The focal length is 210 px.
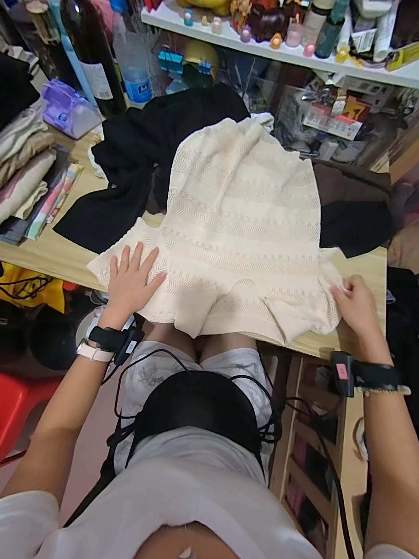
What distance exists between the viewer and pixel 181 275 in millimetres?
446

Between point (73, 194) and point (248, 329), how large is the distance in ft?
1.716

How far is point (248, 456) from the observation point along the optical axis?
386 mm

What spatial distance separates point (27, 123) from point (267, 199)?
478mm

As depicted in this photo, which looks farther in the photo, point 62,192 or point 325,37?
point 62,192

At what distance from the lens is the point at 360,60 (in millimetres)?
384

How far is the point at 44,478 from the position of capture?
245 millimetres

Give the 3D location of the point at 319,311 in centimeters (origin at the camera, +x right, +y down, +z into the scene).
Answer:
(22.5, 6.6, 43.0)

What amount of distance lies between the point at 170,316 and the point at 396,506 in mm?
385

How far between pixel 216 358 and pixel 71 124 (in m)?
0.703

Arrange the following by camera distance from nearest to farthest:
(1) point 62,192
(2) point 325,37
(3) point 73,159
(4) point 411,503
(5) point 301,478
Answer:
(4) point 411,503, (2) point 325,37, (1) point 62,192, (3) point 73,159, (5) point 301,478

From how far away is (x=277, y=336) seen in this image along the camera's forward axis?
41.6 cm

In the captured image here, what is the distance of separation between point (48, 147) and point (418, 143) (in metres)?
0.886

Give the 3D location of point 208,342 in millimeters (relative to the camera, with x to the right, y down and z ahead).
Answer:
(-2, 177, 595)

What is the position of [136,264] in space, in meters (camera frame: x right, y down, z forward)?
(-0.153, -0.031, 0.441)

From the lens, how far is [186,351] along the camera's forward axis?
22.71 inches

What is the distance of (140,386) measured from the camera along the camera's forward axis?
0.504 metres

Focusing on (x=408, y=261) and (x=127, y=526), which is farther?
(x=408, y=261)

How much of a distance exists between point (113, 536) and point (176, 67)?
73.3 centimetres

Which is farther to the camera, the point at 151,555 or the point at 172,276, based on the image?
the point at 172,276

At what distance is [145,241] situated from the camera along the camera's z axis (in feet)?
1.543

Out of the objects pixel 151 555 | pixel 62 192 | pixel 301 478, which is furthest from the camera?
pixel 301 478

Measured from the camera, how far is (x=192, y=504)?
0.690 ft
